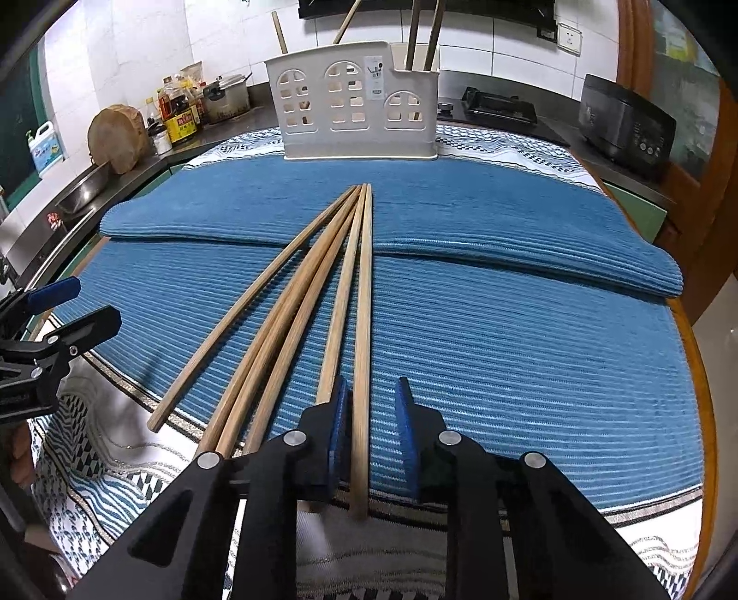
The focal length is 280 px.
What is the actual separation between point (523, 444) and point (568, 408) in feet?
0.110

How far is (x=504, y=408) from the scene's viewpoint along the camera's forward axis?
118 mm

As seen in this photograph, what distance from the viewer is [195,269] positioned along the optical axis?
0.201m

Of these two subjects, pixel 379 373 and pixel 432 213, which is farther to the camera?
pixel 432 213

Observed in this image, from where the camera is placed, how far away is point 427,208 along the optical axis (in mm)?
210

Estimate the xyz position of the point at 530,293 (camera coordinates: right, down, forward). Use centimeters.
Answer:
(10.3, -1.3, 15.9)

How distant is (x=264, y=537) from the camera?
4.4 centimetres

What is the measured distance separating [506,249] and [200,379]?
0.203 metres

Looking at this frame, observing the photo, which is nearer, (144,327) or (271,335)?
(271,335)

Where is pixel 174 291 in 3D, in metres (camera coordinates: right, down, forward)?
(-0.153, -0.018, 0.186)

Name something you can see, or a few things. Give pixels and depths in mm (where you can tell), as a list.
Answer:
- white utensil holder (360, 105): 243 mm
- blue ribbed mat (508, 332): 143 mm
- black appliance (627, 122)

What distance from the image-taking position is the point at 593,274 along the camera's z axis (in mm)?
154

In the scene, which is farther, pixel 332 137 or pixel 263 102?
pixel 263 102

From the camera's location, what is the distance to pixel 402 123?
0.829ft

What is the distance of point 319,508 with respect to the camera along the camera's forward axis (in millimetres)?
96

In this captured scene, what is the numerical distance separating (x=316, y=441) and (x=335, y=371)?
5.2 cm

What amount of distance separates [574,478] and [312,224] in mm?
225

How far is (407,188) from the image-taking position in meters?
0.238
